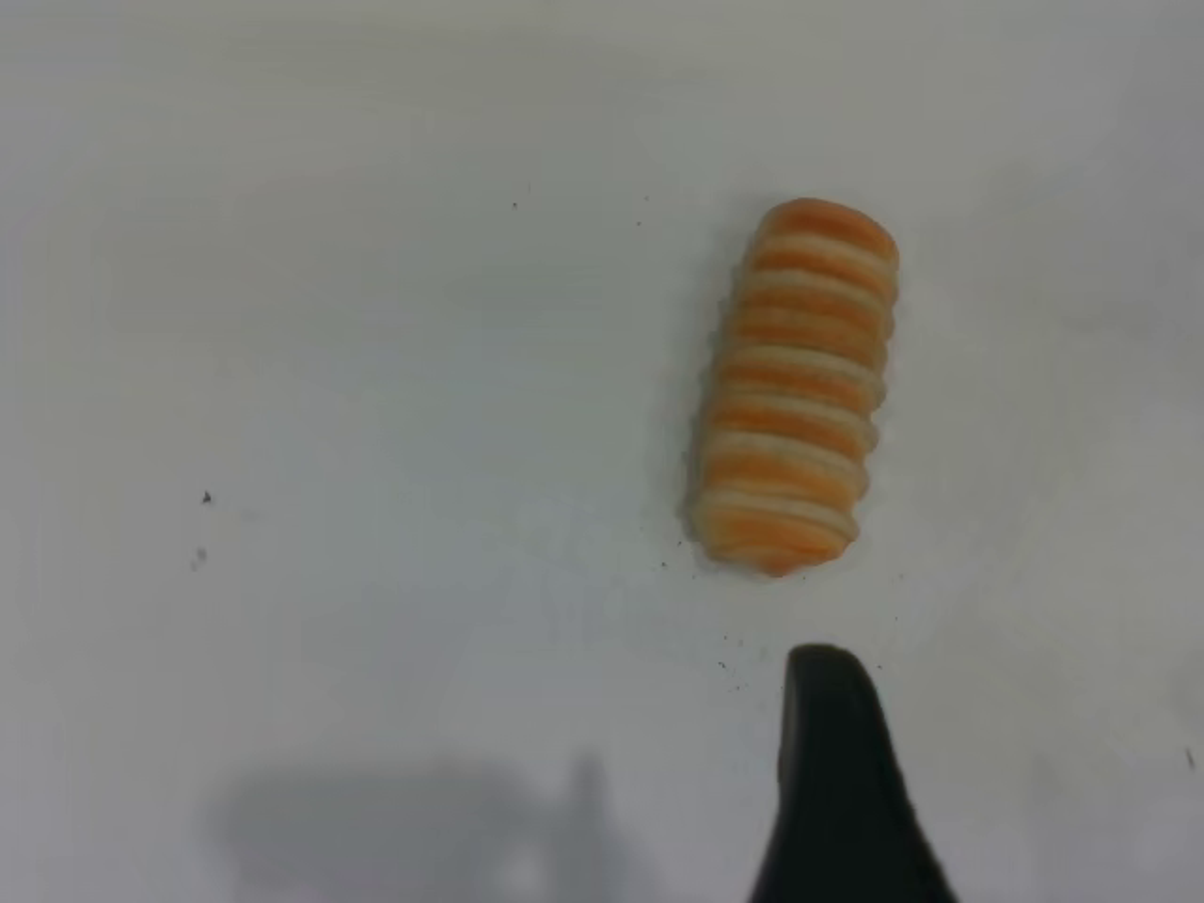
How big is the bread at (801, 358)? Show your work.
Physical span ≈ 14.7 cm
Opposite edges: (756, 571), (835, 203)
Apparent span = √((835 − 756)² + (571 − 203)²) = 376 px
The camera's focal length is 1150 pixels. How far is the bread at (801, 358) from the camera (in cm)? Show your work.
Depth = focal length × physical span ÷ apparent span = 1150 × 14.7 ÷ 376 = 45.0 cm
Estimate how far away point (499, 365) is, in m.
0.443
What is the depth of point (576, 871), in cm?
39.5
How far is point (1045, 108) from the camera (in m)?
0.513
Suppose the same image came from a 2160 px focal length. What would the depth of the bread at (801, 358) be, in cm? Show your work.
Depth = focal length × physical span ÷ apparent span = 2160 × 14.7 ÷ 376 = 84.4 cm
